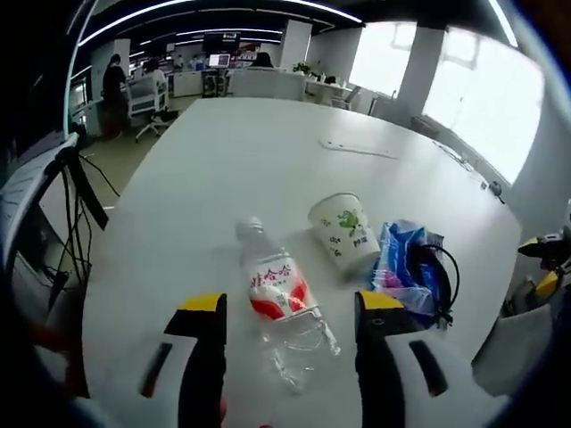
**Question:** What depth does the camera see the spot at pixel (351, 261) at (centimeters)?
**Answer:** The distance between the lens and the spot at pixel (351, 261) is 17.9cm.

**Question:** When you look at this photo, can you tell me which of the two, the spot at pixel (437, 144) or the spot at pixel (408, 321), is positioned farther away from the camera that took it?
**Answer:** Between the spot at pixel (437, 144) and the spot at pixel (408, 321), the greater distance from the camera belongs to the spot at pixel (437, 144).

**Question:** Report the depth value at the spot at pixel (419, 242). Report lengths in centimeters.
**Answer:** The spot at pixel (419, 242) has a depth from the camera of 22.8cm.

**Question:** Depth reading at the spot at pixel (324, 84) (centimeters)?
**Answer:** The depth of the spot at pixel (324, 84) is 268.2cm.

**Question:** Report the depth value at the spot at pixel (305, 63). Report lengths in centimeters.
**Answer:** From the lens, the spot at pixel (305, 63) is about 275.5cm away.

